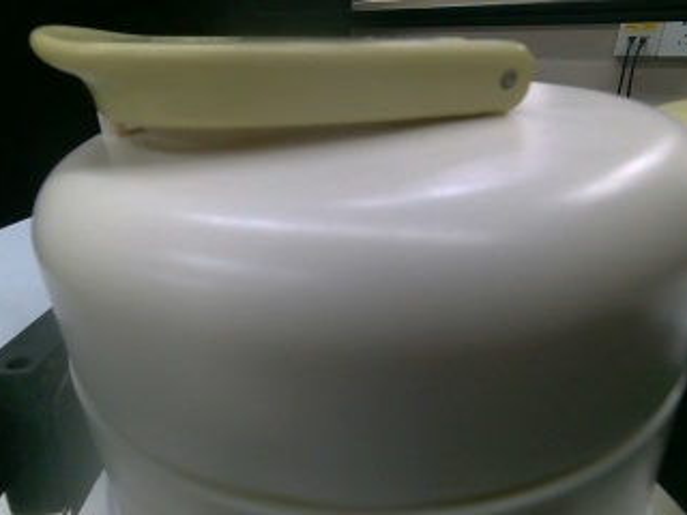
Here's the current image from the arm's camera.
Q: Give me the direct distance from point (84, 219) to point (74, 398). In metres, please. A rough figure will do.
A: 0.03
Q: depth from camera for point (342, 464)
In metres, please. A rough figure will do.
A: 0.05
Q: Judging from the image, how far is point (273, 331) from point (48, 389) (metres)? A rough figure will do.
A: 0.04
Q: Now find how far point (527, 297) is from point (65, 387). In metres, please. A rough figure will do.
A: 0.06
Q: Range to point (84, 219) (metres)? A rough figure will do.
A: 0.05
